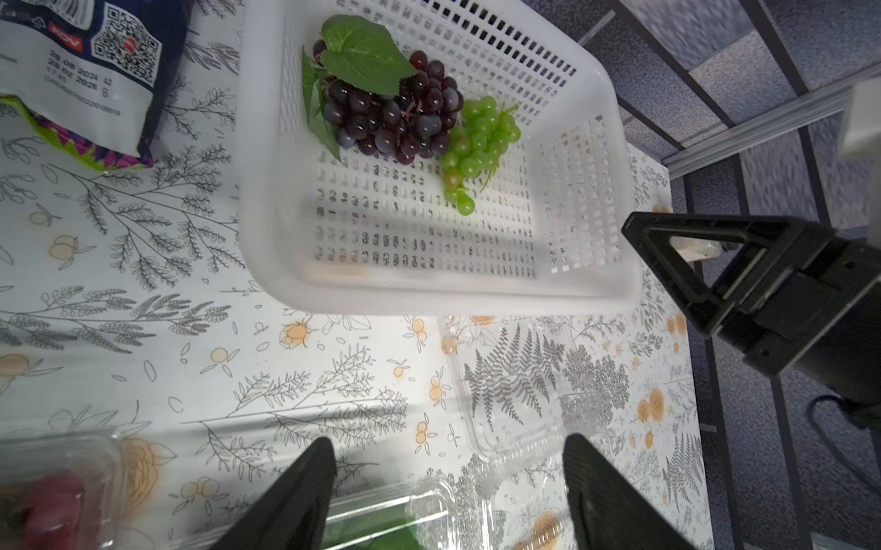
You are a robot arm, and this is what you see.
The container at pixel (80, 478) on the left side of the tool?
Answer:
yes
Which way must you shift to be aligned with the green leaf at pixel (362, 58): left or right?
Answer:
left
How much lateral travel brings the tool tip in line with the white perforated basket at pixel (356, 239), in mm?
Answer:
left by 78 mm
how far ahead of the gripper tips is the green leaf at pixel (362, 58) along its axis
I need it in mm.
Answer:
223 mm
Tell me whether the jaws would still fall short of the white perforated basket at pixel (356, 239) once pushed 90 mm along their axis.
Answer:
yes
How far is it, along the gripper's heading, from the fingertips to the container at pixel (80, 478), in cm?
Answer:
4.2 cm
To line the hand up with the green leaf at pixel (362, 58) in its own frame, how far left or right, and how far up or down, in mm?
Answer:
left by 64 mm, up by 119 mm
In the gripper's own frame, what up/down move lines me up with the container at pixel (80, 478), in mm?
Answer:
down by 83 mm
